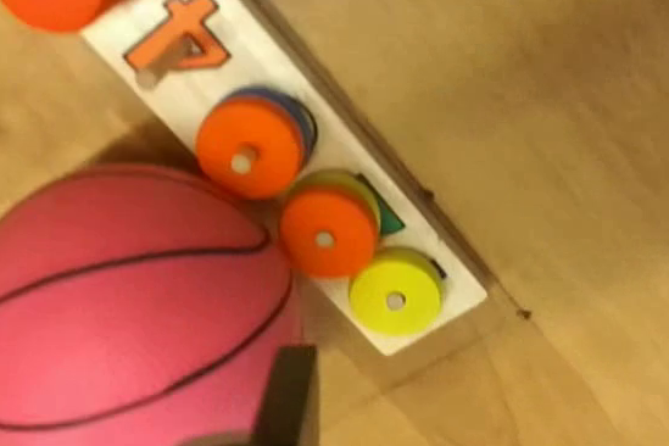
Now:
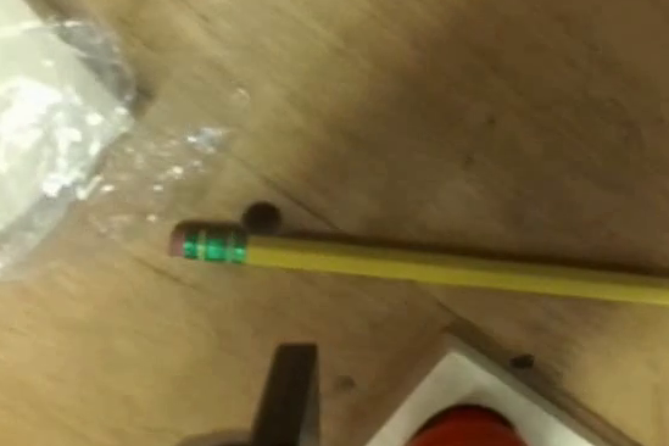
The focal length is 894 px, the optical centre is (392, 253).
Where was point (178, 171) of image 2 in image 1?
out of view
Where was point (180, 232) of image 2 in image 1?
out of view
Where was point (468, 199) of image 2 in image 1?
out of view
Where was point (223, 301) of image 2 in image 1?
out of view
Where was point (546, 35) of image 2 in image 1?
out of view
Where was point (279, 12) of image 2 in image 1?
out of view
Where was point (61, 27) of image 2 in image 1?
out of view
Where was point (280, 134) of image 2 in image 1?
out of view
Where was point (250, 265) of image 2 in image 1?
out of view
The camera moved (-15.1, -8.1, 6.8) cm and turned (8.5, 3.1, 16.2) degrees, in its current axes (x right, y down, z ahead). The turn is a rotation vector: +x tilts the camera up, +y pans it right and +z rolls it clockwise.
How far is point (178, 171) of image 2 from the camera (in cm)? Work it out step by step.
Match in image 1: out of view, so can't triangulate
Estimated depth ≈ 21.0 cm
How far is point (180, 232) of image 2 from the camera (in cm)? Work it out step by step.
Match in image 1: out of view, so can't triangulate
Estimated depth ≈ 21.0 cm
